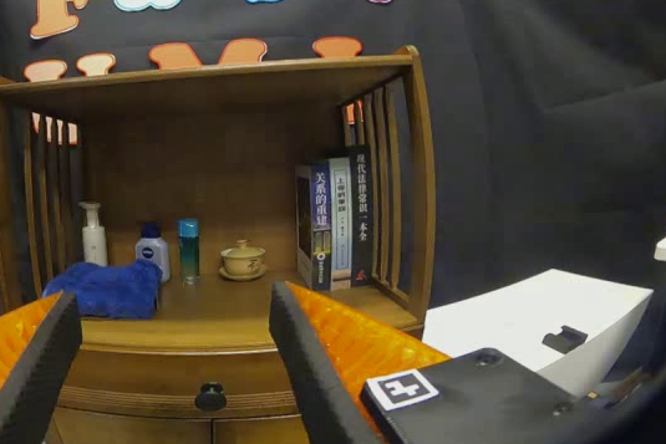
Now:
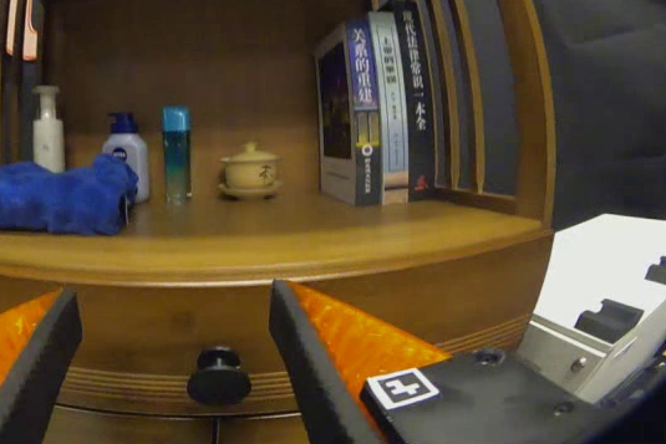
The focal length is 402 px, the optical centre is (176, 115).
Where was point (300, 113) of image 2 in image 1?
[283, 214]
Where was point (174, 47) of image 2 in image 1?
[187, 164]
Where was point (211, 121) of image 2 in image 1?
[215, 220]
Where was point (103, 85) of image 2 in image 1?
[131, 190]
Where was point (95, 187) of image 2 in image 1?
[142, 295]
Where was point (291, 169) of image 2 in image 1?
[274, 257]
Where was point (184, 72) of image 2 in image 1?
[195, 183]
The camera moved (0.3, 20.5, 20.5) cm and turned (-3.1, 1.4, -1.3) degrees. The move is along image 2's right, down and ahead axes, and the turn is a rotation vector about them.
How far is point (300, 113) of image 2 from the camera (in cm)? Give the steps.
Same point in image 1: (283, 214)
Lens distortion: too large to triangulate
Estimated depth ≈ 63.3 cm
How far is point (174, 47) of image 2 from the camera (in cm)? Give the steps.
Same point in image 1: (187, 164)
Lens distortion: too large to triangulate
Estimated depth ≈ 67.0 cm
